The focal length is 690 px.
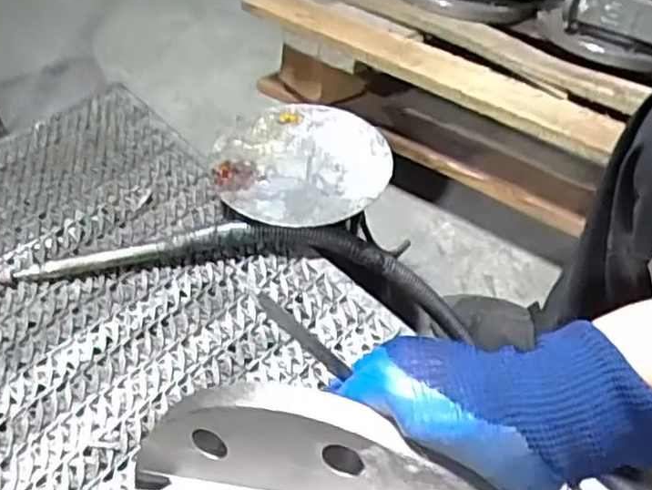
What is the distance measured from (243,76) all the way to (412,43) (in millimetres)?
366

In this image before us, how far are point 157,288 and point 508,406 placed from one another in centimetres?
40.1

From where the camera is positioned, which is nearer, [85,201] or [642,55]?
[85,201]

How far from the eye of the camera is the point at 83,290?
0.60 metres

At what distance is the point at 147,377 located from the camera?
0.54 metres

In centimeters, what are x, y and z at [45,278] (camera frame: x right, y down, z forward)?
(-24.2, 2.9, 60.1)

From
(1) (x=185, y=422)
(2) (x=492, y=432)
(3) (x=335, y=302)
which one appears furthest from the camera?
(3) (x=335, y=302)

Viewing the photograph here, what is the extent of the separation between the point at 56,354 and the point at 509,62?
2.047 feet

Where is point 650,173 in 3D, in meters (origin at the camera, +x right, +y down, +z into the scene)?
(0.175, -0.038, 0.372)

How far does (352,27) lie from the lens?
2.710ft

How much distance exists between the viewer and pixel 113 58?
1230 millimetres

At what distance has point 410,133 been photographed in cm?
90.4

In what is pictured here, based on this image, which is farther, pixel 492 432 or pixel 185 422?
pixel 185 422

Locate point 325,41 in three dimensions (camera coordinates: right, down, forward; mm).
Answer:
(0, -238, 815)

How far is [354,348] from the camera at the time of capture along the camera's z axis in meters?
0.56

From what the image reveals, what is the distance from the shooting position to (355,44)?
797 millimetres

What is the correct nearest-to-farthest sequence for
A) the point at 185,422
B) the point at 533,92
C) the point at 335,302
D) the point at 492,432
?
the point at 492,432
the point at 185,422
the point at 335,302
the point at 533,92

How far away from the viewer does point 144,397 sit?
1.747 feet

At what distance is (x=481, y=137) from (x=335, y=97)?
8.32 inches

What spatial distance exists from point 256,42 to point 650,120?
80.5 cm

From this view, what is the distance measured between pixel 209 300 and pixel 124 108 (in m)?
0.26

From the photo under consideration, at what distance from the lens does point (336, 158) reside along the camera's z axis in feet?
2.12

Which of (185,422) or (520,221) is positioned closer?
(185,422)
